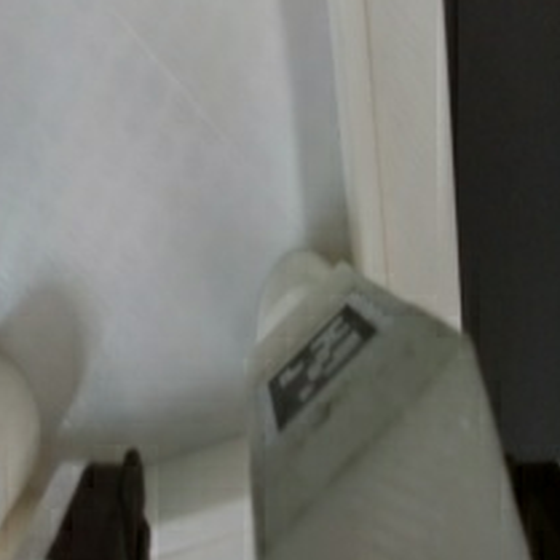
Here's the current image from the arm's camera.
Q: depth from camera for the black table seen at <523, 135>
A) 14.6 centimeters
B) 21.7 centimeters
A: A)
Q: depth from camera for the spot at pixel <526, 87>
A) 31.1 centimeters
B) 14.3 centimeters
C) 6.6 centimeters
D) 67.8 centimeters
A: B)
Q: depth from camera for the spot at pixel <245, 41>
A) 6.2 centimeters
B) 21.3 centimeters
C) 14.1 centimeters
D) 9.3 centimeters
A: C)
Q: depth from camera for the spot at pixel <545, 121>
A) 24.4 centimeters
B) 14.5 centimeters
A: B)
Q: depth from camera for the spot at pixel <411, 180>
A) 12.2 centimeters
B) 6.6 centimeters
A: A)
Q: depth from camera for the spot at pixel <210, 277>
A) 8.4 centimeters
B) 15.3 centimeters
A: B)
